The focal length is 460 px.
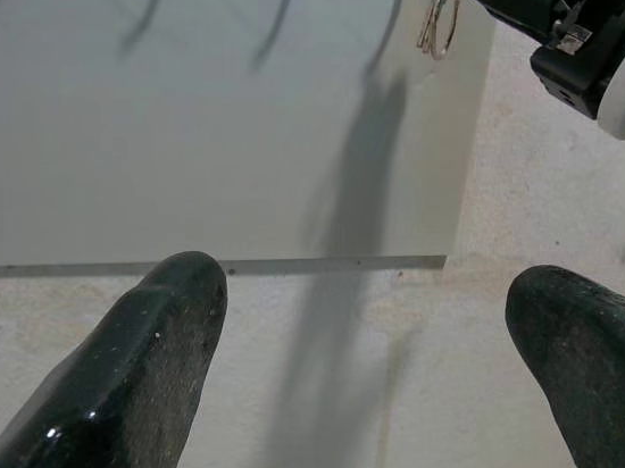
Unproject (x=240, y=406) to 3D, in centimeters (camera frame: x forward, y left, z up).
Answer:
(33.1, 5.1, -12.3)

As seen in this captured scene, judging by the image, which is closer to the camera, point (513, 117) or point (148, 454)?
point (148, 454)

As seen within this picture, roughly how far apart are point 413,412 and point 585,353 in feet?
1.102

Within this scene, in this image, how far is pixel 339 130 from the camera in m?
0.280

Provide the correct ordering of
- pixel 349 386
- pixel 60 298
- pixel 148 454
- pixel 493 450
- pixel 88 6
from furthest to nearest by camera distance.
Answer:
pixel 493 450
pixel 349 386
pixel 60 298
pixel 88 6
pixel 148 454

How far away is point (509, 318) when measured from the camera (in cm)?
10.0

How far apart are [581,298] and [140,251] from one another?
244mm

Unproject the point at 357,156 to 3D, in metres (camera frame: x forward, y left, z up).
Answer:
(0.289, -0.028, 0.048)

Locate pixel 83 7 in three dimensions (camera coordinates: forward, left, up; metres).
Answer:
(0.228, 0.110, 0.109)

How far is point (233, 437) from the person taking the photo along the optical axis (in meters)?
0.339

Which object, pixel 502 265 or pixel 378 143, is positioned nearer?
pixel 378 143

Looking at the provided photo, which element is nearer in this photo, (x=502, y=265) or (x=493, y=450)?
(x=502, y=265)

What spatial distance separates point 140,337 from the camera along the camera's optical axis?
6.5 centimetres

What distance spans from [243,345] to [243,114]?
0.153 meters

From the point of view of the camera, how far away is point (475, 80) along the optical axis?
0.968ft

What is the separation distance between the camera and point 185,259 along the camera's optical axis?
9.4 centimetres

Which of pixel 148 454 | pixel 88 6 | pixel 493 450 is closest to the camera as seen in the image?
pixel 148 454

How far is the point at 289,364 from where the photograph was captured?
1.086ft

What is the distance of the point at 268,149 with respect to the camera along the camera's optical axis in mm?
273

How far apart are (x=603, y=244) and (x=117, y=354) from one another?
419mm

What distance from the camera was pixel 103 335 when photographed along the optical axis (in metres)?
0.066

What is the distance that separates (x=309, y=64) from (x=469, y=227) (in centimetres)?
16.5
